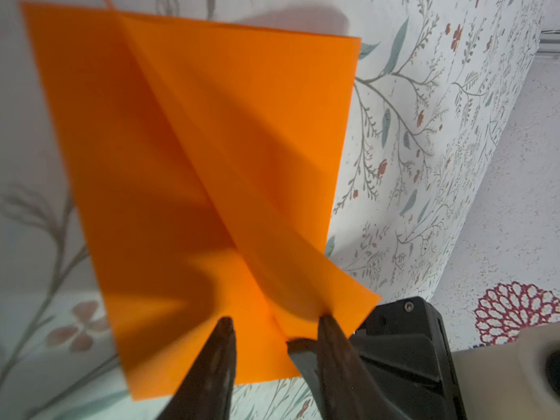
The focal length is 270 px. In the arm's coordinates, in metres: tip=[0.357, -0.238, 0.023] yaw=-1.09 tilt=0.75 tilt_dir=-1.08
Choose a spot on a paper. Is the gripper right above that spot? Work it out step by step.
Paper: at (199, 114)
Spot straight below the gripper: (240, 295)
Gap right in the image ~ -0.008 m
Gap up in the image ~ 0.069 m
Image right, in the arm's axes = (cos(yaw), sin(yaw)) = (cos(-1.09), sin(-1.09)) = (0.462, -0.887)
Image up, in the arm's axes = (-sin(yaw), cos(yaw)) = (0.887, 0.462)
Move = gap right * image right + gap up * image up = -0.008 * (0.462, -0.887) + 0.069 * (0.887, 0.462) = (0.058, 0.039) m
Goal = tip + move = (0.357, -0.238) + (0.058, 0.039) = (0.415, -0.199) m
Length of the move = sqrt(0.058**2 + 0.039**2) = 0.070 m
Lined up (within 0.02 m)? 0.070 >= 0.02, so no
